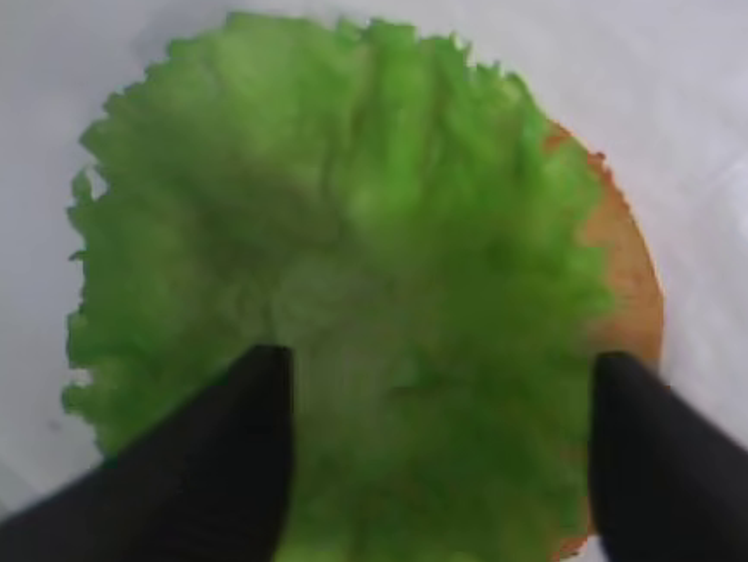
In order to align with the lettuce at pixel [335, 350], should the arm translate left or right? left
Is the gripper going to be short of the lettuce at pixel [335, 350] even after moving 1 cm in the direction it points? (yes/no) yes
